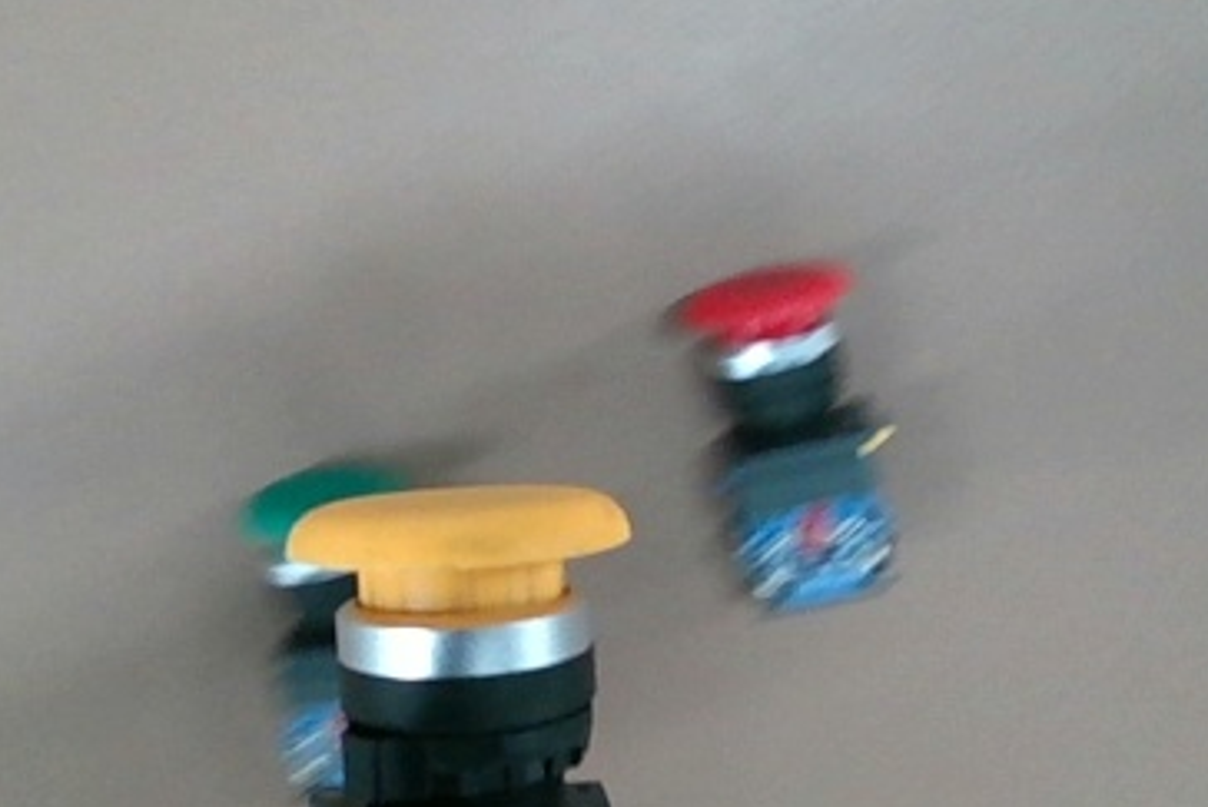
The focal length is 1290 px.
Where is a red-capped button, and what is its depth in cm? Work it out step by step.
Pixel: (768, 303)
Edge pixels: (683, 320), (852, 288)
Apparent size = sqrt((852 - 683)^2 + (320 - 288)^2) = 172 px
Physical size: about 4.0 cm
Distance = focal length * physical size / apparent size = 1290 * 4.0 / 172 = 30.0 cm
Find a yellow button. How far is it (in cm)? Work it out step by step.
Pixel: (436, 552)
Edge pixels: (287, 552), (599, 552)
Apparent size = 599 - 287 = 312 px
Physical size: about 3.6 cm
Distance = focal length * physical size / apparent size = 1290 * 3.6 / 312 = 14.9 cm
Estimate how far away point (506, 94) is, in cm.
31.3
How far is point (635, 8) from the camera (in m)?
0.308
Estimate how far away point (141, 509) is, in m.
0.339
